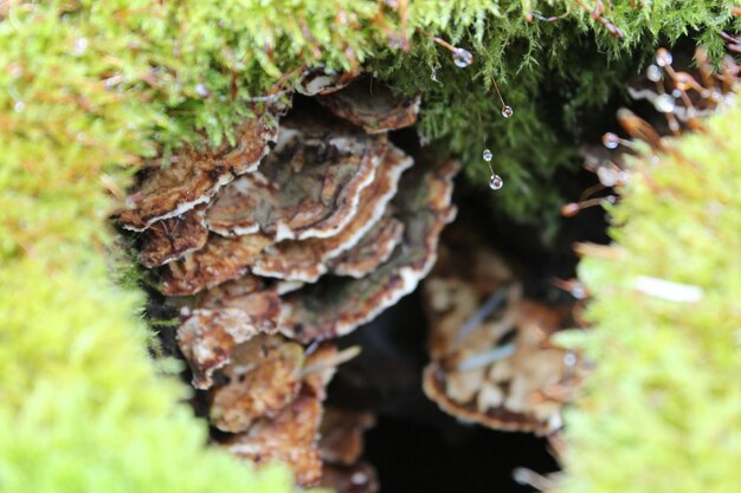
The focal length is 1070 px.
How wide is the shelf fungus cluster located at (x=291, y=261) where the fingers would close on it in centimeters? Return JSON.
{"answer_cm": 4.0}
